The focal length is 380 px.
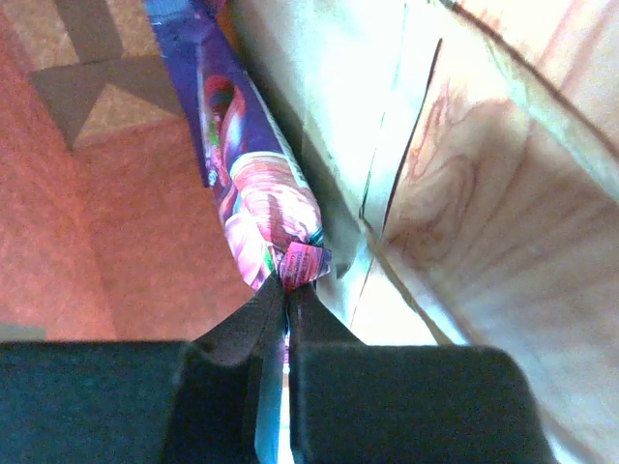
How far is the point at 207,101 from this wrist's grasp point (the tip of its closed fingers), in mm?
85

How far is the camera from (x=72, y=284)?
0.687 feet

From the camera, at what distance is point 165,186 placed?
0.31m

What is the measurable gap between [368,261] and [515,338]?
0.06 metres

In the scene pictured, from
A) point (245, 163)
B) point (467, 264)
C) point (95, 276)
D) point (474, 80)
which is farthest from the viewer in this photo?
point (95, 276)

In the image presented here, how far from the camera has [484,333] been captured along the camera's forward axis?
0.299 ft

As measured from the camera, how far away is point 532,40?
56 millimetres

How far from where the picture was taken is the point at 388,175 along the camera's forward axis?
0.10 metres

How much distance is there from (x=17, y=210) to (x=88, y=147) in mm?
155

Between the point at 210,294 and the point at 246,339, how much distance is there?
184 mm

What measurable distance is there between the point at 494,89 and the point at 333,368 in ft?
0.19

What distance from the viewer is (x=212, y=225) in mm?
288

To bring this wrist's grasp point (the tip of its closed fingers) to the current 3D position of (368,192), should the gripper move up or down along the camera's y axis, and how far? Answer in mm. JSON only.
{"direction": "up", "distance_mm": 31}

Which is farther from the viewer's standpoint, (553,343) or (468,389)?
(553,343)

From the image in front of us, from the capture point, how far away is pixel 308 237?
127 mm

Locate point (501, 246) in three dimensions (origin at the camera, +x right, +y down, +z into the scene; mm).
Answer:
(40, 4, 76)

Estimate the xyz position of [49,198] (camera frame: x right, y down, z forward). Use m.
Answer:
(-0.162, -0.019, 0.234)

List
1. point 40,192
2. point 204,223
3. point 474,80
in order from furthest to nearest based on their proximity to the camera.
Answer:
1. point 204,223
2. point 40,192
3. point 474,80

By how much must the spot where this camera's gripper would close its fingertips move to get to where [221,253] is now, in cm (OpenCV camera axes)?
(-5.5, -0.2, 12.4)

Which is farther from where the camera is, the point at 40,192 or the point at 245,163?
the point at 40,192

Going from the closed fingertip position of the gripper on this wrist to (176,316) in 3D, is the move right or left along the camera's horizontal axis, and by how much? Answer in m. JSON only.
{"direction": "left", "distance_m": 0.078}

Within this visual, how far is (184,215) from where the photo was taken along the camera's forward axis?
0.957ft

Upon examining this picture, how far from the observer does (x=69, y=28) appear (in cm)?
26.5

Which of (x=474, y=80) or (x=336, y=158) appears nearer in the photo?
(x=474, y=80)

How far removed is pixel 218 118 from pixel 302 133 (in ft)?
0.12

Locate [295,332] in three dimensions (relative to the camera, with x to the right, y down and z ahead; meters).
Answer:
(-0.003, 0.024, 0.088)

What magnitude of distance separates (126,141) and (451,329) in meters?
0.32
